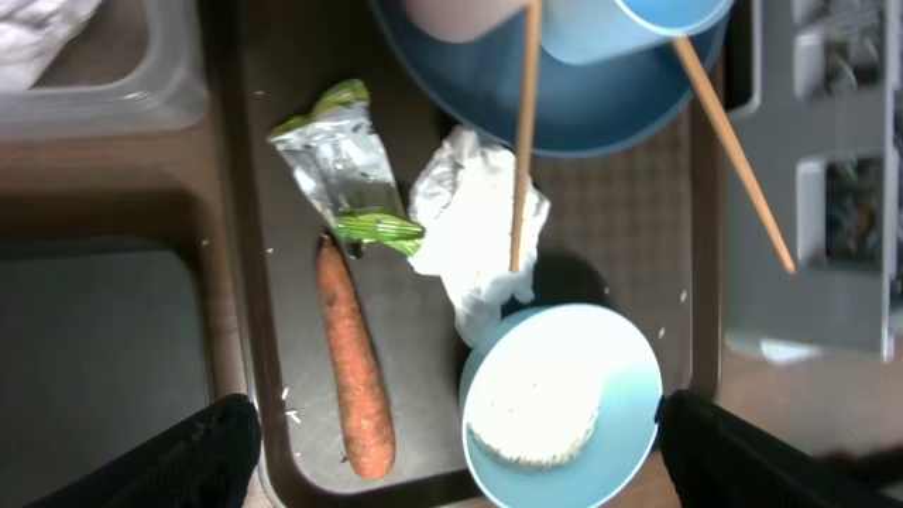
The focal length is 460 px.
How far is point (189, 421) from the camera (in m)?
0.078
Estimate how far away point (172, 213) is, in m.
0.228
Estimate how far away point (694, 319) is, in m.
0.319
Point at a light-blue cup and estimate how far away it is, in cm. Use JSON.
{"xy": [582, 484], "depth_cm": 26.8}
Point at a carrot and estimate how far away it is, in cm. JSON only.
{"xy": [368, 432], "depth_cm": 23.9}
